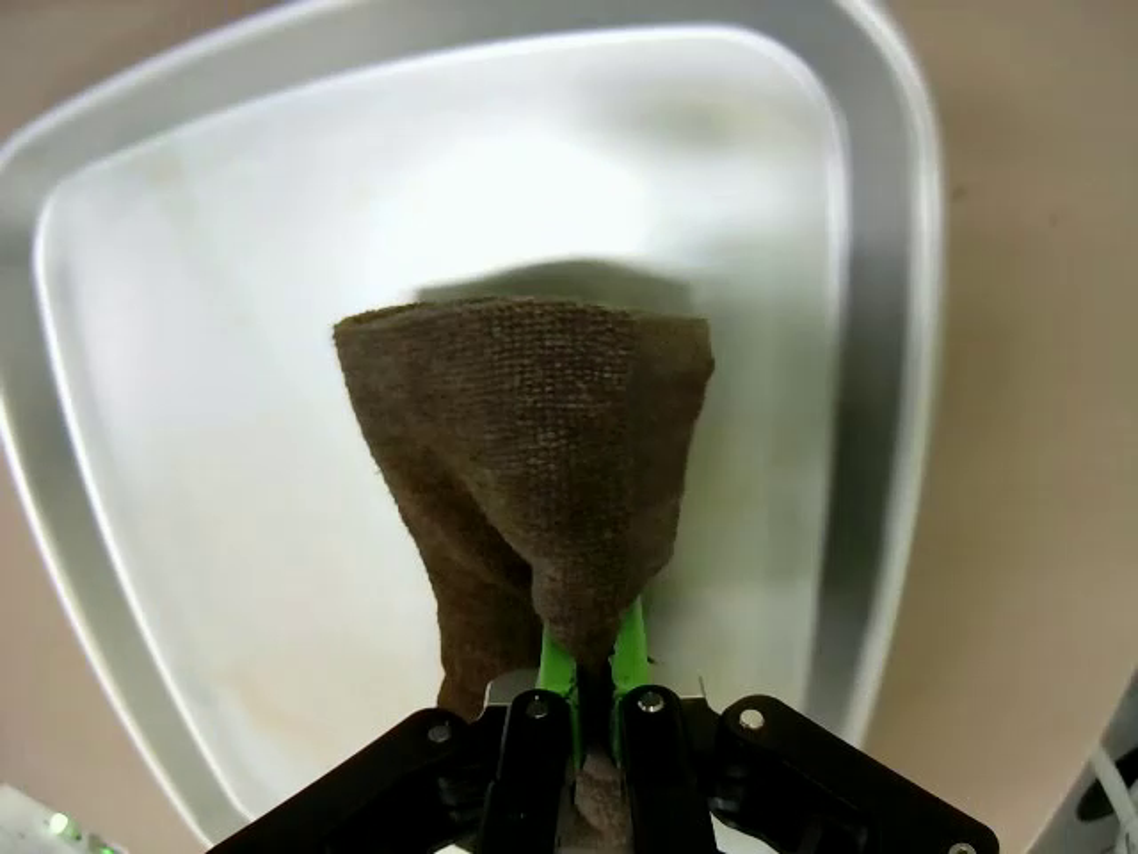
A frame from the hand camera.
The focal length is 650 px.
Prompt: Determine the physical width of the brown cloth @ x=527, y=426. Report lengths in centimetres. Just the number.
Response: 6.5

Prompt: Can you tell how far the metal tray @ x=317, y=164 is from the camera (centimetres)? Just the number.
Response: 15.3

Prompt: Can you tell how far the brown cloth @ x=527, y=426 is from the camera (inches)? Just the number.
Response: 4.3

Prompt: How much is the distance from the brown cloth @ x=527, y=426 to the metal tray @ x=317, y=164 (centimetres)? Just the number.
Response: 10.2

